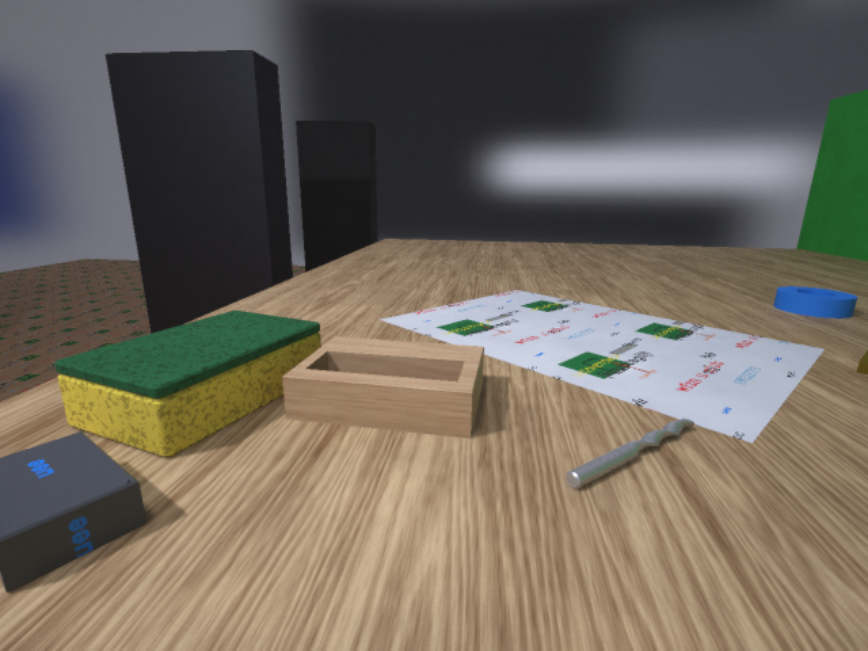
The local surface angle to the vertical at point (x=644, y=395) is 90 deg.
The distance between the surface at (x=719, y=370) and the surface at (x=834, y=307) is 24.7 centimeters.
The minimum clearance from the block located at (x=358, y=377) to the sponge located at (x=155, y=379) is 0.6 centimeters.
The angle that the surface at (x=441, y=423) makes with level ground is 90 deg.
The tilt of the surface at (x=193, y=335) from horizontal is 0 deg.
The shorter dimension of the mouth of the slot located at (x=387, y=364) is 2.9 centimeters.
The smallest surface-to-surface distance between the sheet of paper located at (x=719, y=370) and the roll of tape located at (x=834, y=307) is 12.3 centimeters.
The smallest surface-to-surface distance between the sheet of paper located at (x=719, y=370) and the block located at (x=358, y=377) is 4.1 centimeters.
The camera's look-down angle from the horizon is 16 deg.
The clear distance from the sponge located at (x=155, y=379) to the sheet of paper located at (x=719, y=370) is 10.7 centimeters.
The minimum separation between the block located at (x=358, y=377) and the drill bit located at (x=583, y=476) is 5.1 centimeters.
